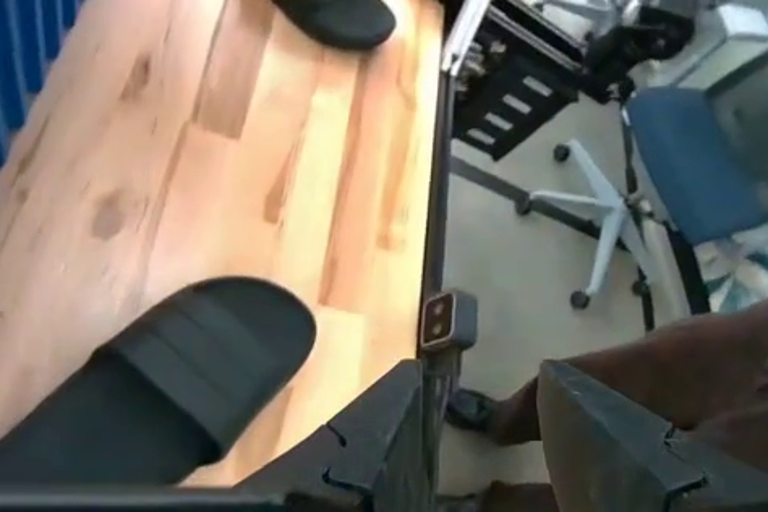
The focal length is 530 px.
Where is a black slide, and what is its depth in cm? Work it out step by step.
Location: (149, 413)
Edge pixels: (91, 357), (194, 469)
Size in pixels = sqrt((194 - 91)^2 + (469 - 357)^2) = 152 px
Physical size ≈ 8.7 cm
Distance from the camera = focal length * physical size / size in pixels = 530 * 8.7 / 152 = 30.3 cm
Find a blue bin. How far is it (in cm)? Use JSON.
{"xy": [8, 39], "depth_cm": 26.1}
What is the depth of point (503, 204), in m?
1.817
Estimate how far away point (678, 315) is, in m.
2.155
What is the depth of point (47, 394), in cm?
30.7
